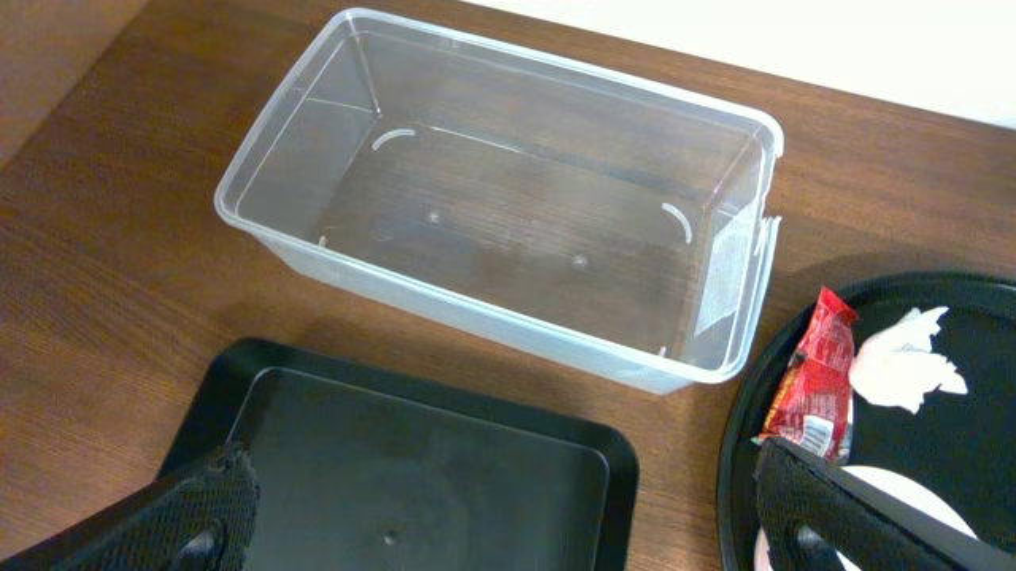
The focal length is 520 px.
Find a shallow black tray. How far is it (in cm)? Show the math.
Position in the image: (424, 476)
Edges: (177, 435), (626, 546)
Apparent size = √((626 - 177)² + (546 - 435)²) = 463 px
Actual size ≈ 27.4 cm
Distance from the camera = focal length · actual size / apparent size = 520 · 27.4 / 463 = 30.8 cm
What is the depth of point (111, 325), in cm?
37.1
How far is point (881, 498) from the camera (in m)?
0.069
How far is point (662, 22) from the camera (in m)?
0.469
